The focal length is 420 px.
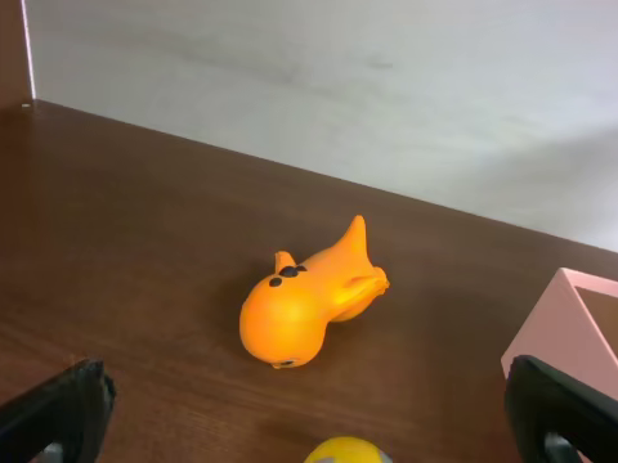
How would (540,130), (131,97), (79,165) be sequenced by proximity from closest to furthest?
(79,165)
(540,130)
(131,97)

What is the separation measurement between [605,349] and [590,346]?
0.01 m

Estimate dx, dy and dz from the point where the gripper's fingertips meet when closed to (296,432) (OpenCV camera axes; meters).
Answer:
(-0.008, 0.096, 0.173)

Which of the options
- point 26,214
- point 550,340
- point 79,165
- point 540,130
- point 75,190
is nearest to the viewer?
point 550,340

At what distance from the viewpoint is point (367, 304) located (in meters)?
0.34

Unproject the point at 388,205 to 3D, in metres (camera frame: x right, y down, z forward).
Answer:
(0.111, -0.037, 0.586)

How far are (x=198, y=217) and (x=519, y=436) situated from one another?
1.351ft

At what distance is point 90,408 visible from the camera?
8.8 cm

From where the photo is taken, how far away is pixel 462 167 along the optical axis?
0.59 meters

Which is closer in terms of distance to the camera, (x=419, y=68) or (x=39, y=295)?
(x=39, y=295)

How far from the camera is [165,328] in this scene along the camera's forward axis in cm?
32.0

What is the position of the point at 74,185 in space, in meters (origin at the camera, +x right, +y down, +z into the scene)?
(-0.264, -0.051, 0.470)

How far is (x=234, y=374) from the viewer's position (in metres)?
0.30

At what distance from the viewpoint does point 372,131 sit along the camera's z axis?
0.59m

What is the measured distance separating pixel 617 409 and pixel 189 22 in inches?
25.05

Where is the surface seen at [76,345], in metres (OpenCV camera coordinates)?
(-0.162, 0.080, 0.291)

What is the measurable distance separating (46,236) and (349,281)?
0.28 metres

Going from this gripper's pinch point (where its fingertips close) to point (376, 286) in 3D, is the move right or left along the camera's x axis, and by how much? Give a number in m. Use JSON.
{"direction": "right", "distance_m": 0.054}

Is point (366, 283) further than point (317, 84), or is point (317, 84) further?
point (317, 84)

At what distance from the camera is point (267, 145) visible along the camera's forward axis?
0.63 meters

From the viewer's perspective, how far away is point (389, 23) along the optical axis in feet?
1.73

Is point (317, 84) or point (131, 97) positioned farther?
point (131, 97)

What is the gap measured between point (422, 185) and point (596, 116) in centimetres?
23.4

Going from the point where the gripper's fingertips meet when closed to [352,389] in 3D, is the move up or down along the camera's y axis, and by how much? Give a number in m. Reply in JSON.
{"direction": "down", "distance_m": 0.082}

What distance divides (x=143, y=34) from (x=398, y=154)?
40.2 centimetres

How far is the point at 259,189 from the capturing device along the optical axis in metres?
0.55

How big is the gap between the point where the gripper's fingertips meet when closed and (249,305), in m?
0.20
